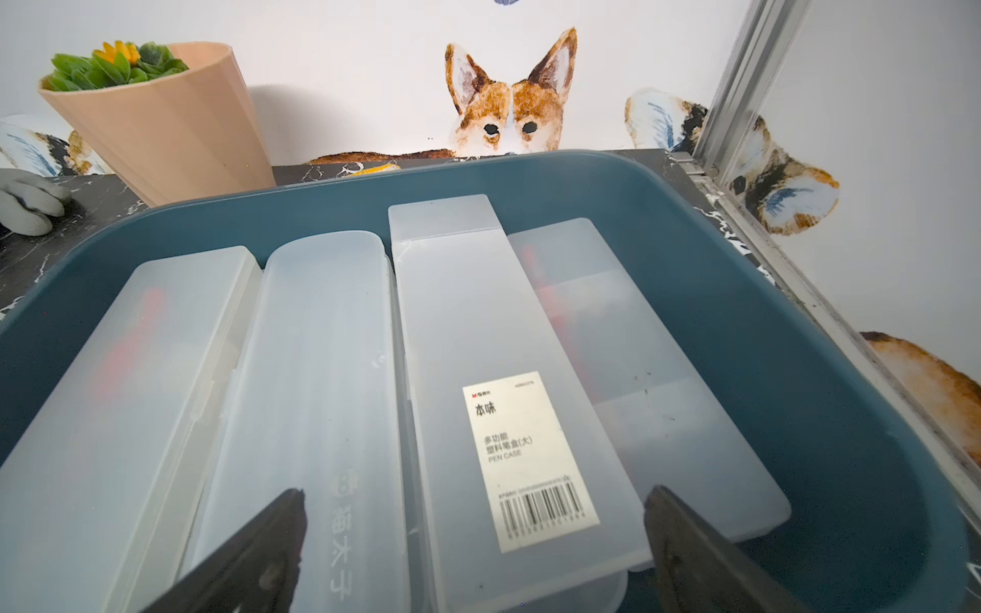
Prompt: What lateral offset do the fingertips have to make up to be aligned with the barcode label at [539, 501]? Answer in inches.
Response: 0.8 inches right

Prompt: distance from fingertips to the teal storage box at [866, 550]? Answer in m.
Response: 0.125 metres

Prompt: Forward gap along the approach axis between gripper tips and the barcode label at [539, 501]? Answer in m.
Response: 0.012 metres

